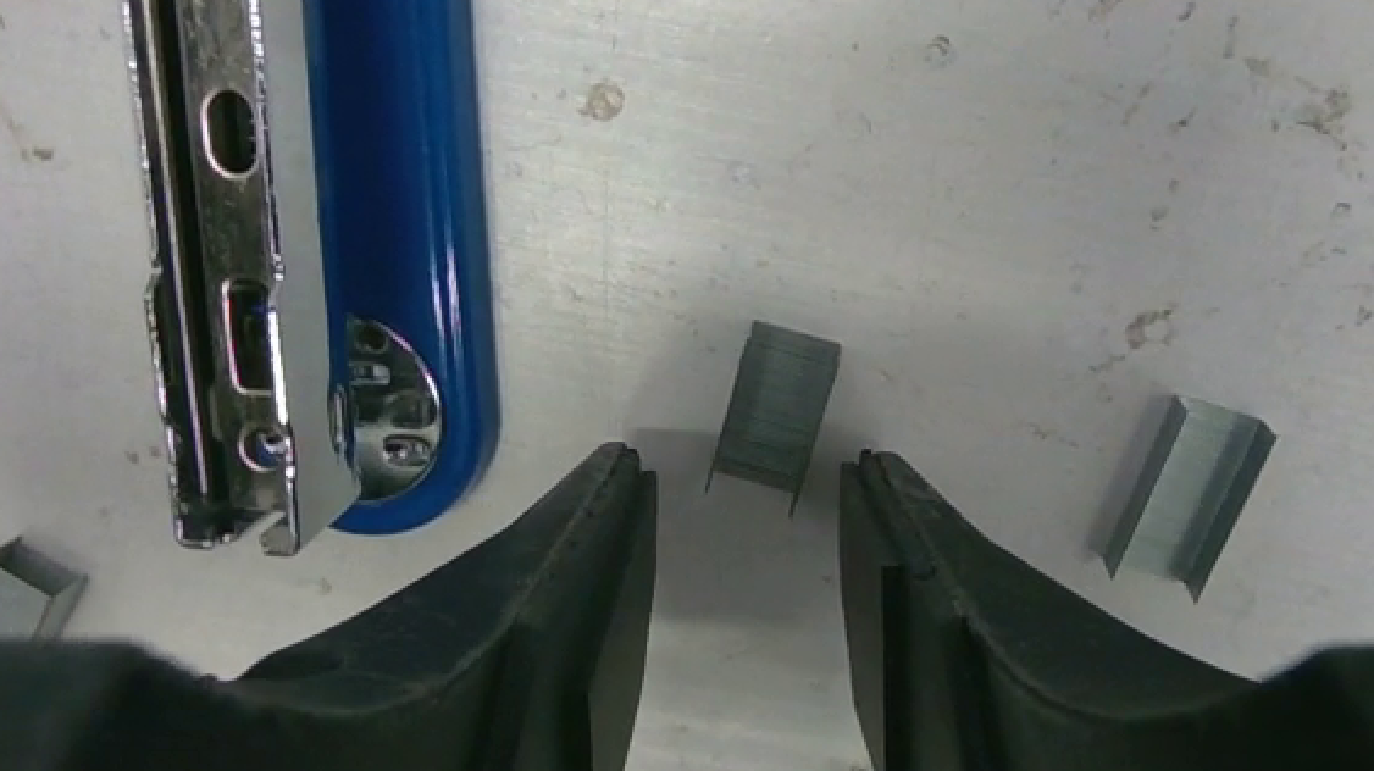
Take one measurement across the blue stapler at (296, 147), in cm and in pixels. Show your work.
Actual size ≈ 3.9 cm
Endpoints: (141, 158), (477, 135)
Size in pixels = √((477 − 141)² + (158 − 135)²) = 337 px
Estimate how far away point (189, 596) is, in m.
0.169
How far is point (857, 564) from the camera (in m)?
0.127
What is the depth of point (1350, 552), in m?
0.147
